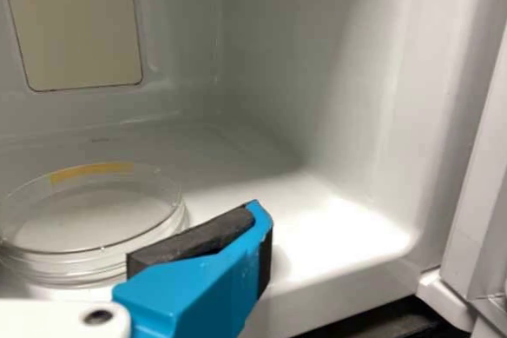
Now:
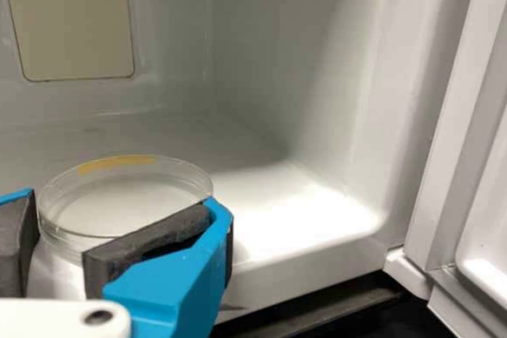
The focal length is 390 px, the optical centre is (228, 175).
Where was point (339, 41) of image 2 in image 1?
[360, 36]
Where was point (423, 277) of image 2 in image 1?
[464, 306]
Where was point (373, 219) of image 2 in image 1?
[404, 238]
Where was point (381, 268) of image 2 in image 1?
[414, 292]
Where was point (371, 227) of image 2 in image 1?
[401, 247]
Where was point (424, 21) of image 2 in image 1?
[461, 7]
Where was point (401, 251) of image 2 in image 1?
[437, 274]
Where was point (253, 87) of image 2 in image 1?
[266, 92]
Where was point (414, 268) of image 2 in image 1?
[453, 295]
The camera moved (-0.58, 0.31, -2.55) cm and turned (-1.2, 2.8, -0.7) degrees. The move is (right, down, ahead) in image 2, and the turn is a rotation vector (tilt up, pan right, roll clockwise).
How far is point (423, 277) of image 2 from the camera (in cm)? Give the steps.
Same point in image 1: (464, 306)
Lens distortion: small
With the camera's turn undone = (464, 306) rotated by (1.2, -2.8, 0.7) degrees = (436, 296)
Parallax in y = 296 - 277 = 19 px
Pixels from centre = 296 - 175 = 121 px
Depth = (focal length * move down - pixels from centre * move ahead) / parallax = (390 * 0.31 - 121 * (-2.55)) / 19 = (120.9 - (-308.55)) / 19 = 429.45 / 19 = 22.6 cm
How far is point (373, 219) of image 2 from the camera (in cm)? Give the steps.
Same point in image 1: (404, 238)
Lens distortion: small
With the camera's turn undone = (404, 238) rotated by (1.2, -2.8, 0.7) degrees = (380, 230)
Parallax in y = 230 - 219 = 11 px
Pixels from centre = 230 - 175 = 55 px
Depth = (focal length * move down - pixels from centre * move ahead) / parallax = (390 * 0.31 - 55 * (-2.55)) / 11 = (120.9 - (-140.25)) / 11 = 261.15 / 11 = 23.7 cm
